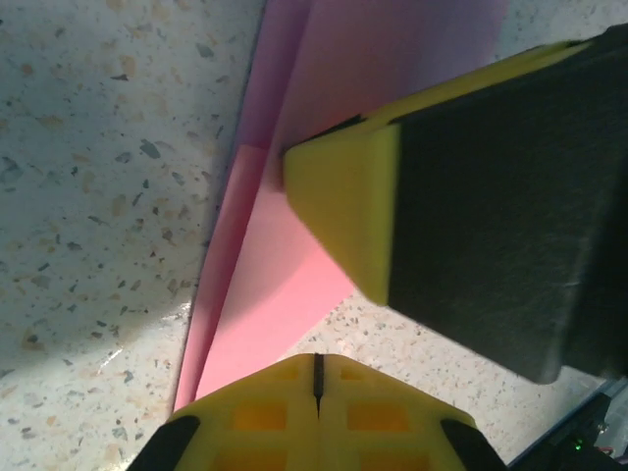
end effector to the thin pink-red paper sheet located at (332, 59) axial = 5.2 centimetres
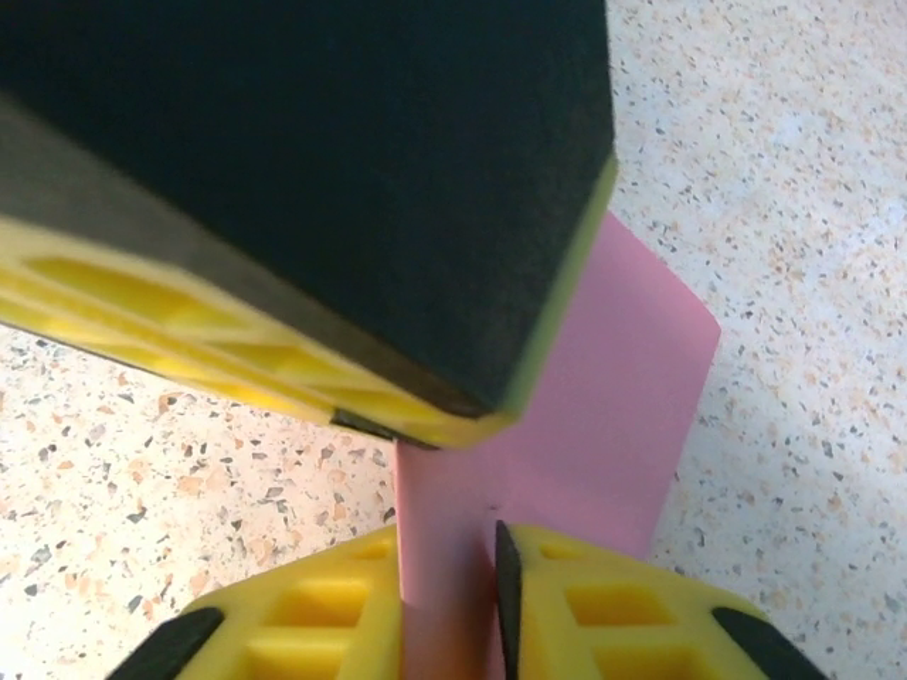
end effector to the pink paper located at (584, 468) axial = 3.6 centimetres
